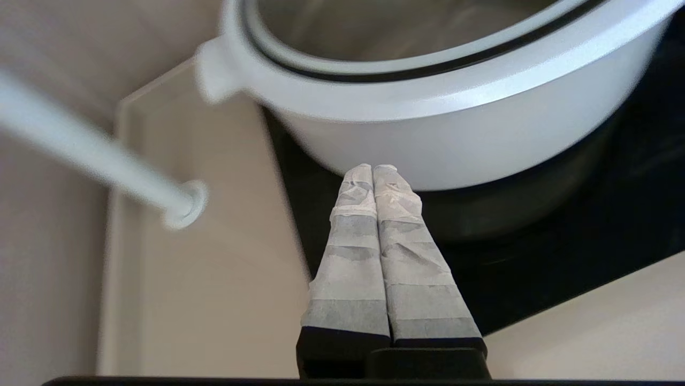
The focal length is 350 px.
how far behind the point at (73, 260), depth-wise, is the point at (123, 83)? No need to be exact. Use a full sentence.
Answer: The offset in depth of the point at (123, 83) relative to the point at (73, 260) is 13 cm.
Where along the depth axis is the point at (659, 214), counting from the camera? No need to be exact. Use a full sentence.
Answer: The depth of the point at (659, 214) is 22 cm.
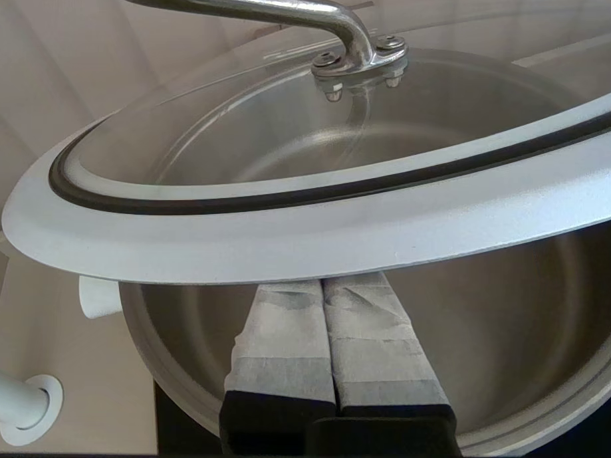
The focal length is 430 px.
Where along the depth axis is the point at (62, 84), counting from the camera? No need to be exact. Use a full sentence.
Answer: The depth of the point at (62, 84) is 38 cm.
